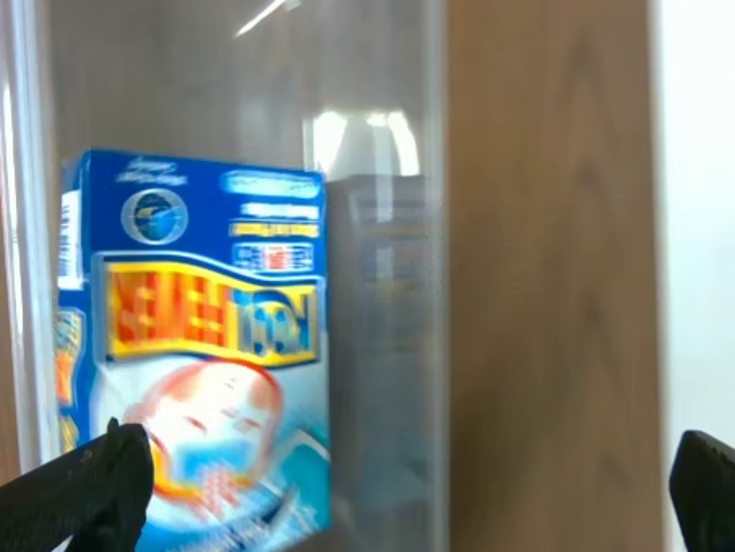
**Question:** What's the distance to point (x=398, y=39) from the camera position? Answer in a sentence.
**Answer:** From the lens, point (x=398, y=39) is about 306 mm away.

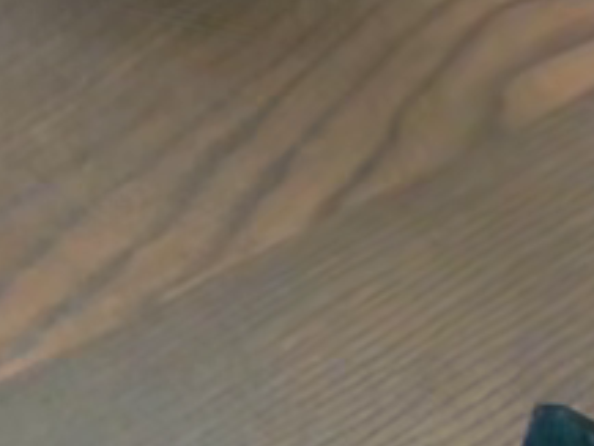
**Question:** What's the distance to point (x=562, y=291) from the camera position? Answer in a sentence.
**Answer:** From the lens, point (x=562, y=291) is about 351 mm away.

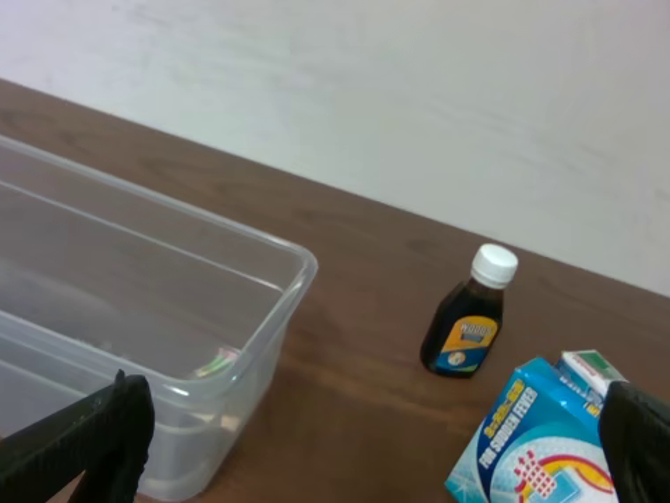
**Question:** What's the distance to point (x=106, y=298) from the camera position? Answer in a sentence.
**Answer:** From the lens, point (x=106, y=298) is about 349 mm away.

